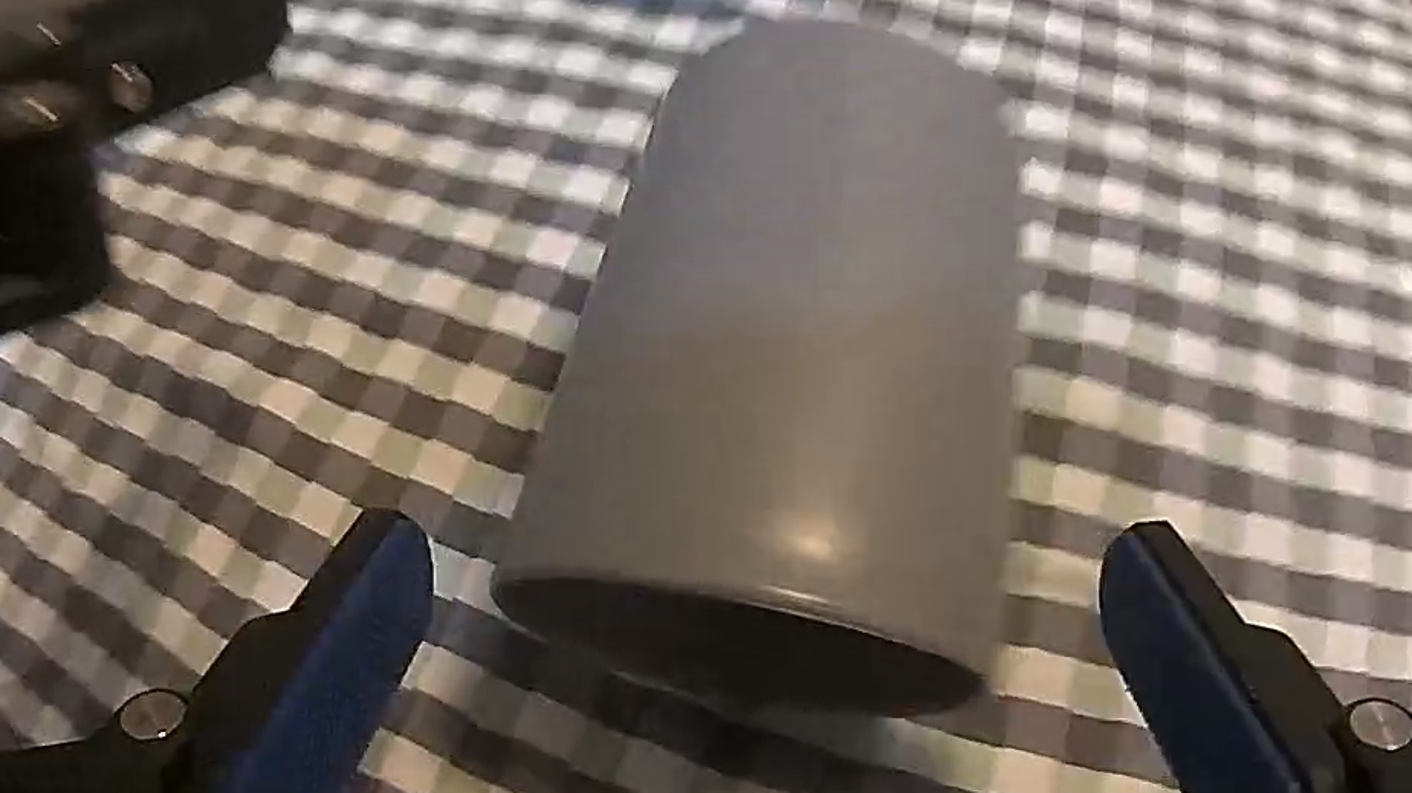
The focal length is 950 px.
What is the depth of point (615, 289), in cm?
13.4
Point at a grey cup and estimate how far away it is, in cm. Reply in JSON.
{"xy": [795, 341], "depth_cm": 11.8}
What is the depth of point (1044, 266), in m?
0.201
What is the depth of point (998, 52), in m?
0.241
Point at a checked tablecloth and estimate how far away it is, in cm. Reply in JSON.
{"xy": [1200, 5], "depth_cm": 25.3}
